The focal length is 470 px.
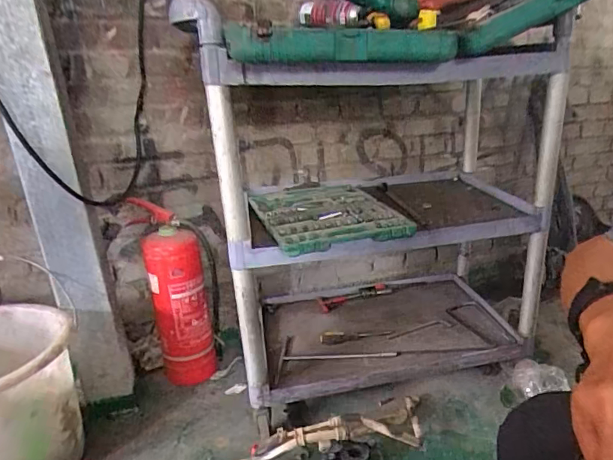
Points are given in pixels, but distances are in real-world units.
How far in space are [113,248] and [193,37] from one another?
1.798 ft

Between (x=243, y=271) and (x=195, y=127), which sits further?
(x=195, y=127)

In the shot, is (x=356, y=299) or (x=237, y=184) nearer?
(x=237, y=184)

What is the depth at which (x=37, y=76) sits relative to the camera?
34.94 inches

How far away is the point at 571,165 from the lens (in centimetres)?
170.3

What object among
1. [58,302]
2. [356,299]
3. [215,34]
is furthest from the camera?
[356,299]

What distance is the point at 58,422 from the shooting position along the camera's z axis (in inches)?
37.38

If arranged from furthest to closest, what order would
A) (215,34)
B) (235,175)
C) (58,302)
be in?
(58,302) > (235,175) > (215,34)

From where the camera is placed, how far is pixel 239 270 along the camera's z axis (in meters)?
0.89

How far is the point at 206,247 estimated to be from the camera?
1.23 meters

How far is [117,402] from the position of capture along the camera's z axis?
3.753 ft

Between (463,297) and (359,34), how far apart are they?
0.84 metres

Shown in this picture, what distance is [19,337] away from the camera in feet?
3.45

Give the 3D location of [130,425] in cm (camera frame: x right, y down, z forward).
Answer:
(-39.7, 45.1, 112.6)

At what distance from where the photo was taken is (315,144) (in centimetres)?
124.5

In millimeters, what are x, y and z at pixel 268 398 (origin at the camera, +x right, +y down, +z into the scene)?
(-75, 358, 996)

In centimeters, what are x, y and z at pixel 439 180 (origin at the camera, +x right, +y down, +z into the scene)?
(37.4, -13.6, 126.5)

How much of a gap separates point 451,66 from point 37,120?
74.5 centimetres

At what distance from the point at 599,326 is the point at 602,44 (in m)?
1.88

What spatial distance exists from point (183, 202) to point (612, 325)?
3.499 ft

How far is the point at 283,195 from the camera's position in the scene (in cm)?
113.2

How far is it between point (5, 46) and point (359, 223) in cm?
66.5

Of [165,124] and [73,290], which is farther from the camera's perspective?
[165,124]
